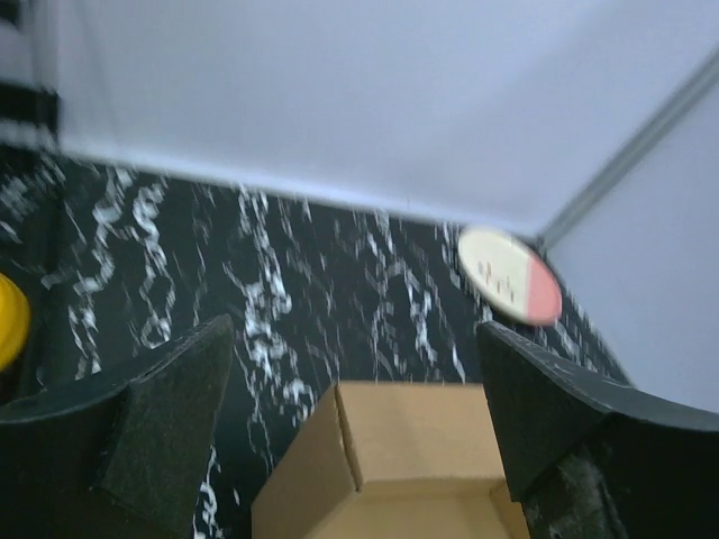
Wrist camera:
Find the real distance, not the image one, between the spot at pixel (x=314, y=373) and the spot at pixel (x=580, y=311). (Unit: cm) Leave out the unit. 55.7
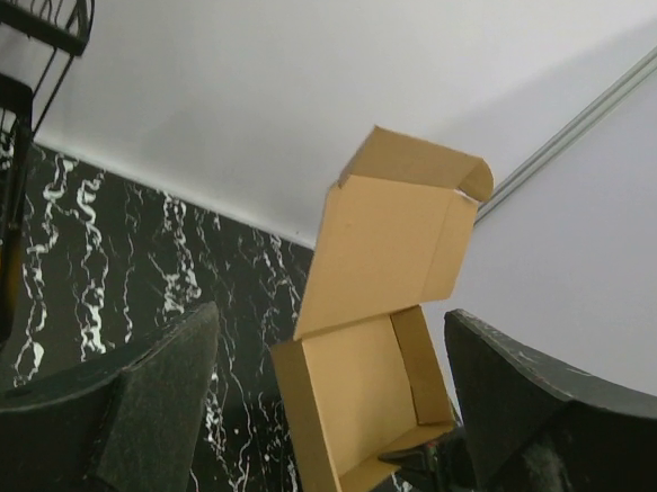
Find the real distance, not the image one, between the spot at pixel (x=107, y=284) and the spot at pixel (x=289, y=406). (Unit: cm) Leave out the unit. 26.7
